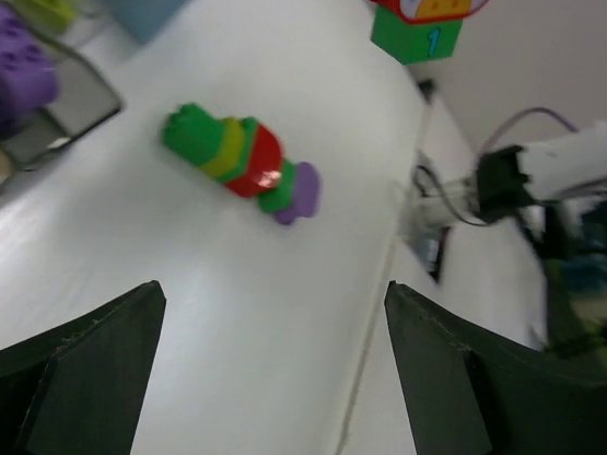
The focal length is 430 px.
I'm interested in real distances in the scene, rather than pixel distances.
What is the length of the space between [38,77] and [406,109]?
61.5cm

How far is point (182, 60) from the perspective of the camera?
1.299 feet

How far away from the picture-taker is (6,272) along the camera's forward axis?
0.250m

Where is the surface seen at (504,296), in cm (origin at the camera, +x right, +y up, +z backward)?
(41.1, -14.2, -87.9)

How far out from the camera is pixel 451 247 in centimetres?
73.9

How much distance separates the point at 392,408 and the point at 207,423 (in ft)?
0.843

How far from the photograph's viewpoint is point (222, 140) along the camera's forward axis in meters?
0.368

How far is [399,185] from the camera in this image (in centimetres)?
66.0

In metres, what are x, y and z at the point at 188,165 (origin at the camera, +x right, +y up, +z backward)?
(-0.100, 0.054, -0.373)

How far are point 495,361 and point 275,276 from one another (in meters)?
0.344

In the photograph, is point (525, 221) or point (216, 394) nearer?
point (216, 394)

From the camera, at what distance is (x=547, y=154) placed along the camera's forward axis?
1.784ft

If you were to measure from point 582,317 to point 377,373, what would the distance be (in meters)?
4.873

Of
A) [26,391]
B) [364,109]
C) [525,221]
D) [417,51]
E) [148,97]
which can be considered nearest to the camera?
[26,391]

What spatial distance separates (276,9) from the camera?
0.528 meters

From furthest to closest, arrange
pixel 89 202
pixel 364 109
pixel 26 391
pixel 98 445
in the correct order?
pixel 364 109, pixel 89 202, pixel 98 445, pixel 26 391

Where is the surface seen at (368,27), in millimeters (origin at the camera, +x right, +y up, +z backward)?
(106, 328, -715)

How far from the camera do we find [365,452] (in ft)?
1.463

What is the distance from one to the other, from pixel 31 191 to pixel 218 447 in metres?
0.230

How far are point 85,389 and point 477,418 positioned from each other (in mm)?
83

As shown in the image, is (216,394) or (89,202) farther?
(216,394)

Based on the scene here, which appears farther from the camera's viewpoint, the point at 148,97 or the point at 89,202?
the point at 148,97

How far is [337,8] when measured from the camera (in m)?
0.647
